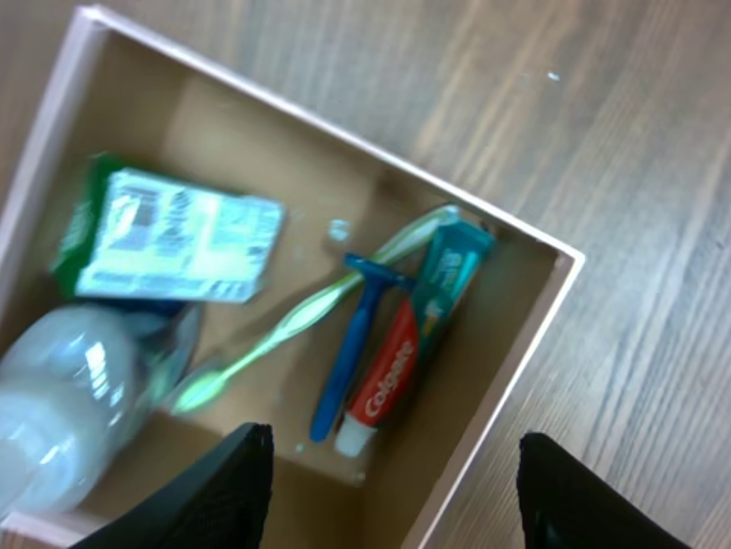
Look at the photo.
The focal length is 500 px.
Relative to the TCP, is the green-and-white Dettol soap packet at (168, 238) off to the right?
no
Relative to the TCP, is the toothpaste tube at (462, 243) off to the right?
yes
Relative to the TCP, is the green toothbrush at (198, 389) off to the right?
no
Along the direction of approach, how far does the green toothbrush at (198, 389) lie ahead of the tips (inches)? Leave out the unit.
5.5
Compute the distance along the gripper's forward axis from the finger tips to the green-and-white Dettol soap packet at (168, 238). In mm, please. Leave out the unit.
121
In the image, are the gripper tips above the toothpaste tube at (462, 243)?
no
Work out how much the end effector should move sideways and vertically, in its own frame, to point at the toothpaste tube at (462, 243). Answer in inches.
right by 1.5, then down by 1.2
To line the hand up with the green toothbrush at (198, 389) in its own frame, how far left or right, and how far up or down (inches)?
left by 4.1, then down by 3.9
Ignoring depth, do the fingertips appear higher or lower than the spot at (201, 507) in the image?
higher
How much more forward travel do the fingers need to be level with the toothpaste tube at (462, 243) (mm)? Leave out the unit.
178
